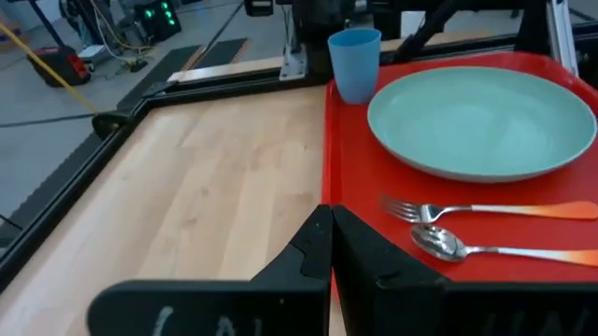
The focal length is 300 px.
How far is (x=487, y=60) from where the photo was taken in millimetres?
510

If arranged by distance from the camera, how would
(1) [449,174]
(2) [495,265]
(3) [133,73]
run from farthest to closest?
(3) [133,73]
(1) [449,174]
(2) [495,265]

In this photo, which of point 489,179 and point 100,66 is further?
point 100,66

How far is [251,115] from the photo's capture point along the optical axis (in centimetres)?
53.8

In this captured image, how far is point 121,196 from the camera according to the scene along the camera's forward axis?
1.407ft

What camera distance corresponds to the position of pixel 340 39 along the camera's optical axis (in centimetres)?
47.4

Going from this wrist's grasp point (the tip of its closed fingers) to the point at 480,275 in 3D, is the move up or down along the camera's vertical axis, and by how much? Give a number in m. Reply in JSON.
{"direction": "down", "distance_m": 0.072}

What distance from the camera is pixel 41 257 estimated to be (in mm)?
366

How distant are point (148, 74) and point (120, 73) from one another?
0.485m

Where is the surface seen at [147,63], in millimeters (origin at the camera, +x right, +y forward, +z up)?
(-1870, 3638, 1297)

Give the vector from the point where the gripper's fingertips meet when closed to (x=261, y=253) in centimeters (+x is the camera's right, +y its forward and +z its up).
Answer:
(-5.2, 20.7, -6.7)

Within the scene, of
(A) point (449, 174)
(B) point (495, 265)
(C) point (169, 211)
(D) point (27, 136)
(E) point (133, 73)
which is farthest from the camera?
(E) point (133, 73)

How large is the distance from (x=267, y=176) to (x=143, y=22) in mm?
4865

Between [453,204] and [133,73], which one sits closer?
[453,204]

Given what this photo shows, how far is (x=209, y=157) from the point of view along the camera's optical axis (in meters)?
0.463

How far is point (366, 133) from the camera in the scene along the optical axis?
437mm

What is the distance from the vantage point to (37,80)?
3891 mm

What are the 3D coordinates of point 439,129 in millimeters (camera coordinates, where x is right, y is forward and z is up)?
(188, 412, 57)

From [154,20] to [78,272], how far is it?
190.65 inches

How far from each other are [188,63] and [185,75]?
9.667 ft

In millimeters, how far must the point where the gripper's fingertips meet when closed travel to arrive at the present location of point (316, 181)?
273

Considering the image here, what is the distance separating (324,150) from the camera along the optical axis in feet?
1.274

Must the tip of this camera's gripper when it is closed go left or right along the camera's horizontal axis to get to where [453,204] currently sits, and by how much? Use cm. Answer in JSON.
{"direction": "right", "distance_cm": 15.1}

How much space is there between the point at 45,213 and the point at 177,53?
3.816 metres

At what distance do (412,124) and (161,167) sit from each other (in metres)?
0.380

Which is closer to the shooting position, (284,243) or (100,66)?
(284,243)

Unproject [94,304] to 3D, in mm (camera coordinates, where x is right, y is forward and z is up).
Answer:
(-25, 36, -16)
